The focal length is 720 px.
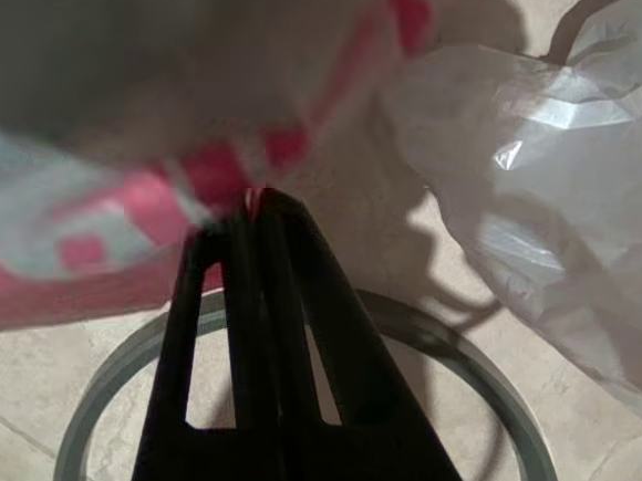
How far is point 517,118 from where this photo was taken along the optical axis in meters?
0.280

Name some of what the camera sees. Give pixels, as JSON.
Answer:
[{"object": "pink edge band", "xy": [152, 200]}, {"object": "grey hoop", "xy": [73, 466]}]

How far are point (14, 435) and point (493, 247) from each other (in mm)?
263

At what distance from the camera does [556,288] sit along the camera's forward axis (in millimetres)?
274

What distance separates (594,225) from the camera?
26.4 centimetres

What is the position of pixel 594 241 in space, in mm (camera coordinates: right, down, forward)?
(92, 0, 265)

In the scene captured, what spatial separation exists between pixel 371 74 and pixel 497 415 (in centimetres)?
18.4

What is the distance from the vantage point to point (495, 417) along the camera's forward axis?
0.375 meters

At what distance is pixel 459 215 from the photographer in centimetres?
29.1

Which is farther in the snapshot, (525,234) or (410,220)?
(410,220)

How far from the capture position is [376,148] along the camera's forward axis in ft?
1.068

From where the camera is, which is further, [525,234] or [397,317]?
[397,317]

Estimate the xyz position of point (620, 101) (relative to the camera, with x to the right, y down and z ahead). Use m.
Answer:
(0.100, -0.048, 0.262)

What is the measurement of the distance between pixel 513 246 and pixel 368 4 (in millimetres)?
107

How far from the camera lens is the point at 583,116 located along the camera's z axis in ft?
0.900

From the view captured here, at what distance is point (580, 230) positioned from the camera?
0.874 ft

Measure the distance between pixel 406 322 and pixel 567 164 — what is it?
116mm

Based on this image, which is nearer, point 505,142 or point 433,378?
point 505,142
